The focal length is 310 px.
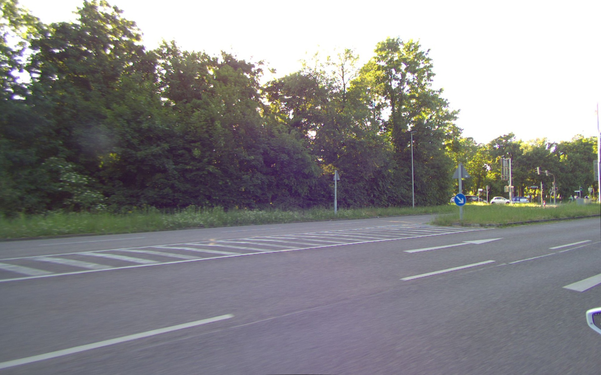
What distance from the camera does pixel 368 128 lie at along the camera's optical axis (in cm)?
3062

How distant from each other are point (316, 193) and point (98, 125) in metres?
17.1

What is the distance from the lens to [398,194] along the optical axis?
3460cm

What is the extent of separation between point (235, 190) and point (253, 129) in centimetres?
466

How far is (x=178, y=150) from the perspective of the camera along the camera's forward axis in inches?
829

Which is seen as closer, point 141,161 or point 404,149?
point 141,161

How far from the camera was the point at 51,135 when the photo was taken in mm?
20662

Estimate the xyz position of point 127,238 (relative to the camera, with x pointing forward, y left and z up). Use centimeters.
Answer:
(1086, 617, -164)

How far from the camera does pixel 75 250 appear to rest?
789cm

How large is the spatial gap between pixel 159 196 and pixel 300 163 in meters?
11.3

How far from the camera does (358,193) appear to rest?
101ft

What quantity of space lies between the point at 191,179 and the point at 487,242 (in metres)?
18.8

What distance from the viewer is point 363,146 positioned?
98.1 feet

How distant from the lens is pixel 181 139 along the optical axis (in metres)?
21.8

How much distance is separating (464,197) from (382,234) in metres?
6.24

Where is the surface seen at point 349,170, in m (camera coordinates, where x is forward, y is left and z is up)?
(31.21, -4.73, 1.90)

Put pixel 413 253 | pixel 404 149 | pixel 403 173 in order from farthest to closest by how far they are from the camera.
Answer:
pixel 404 149 > pixel 403 173 > pixel 413 253

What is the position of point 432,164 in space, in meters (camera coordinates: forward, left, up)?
(39.42, -16.54, 3.07)

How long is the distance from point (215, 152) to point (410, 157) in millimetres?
23203

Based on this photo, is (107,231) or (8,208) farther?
(8,208)

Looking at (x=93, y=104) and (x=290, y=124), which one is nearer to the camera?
(x=93, y=104)

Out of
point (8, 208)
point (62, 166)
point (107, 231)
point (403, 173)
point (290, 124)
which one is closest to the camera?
point (107, 231)

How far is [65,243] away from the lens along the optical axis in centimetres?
978
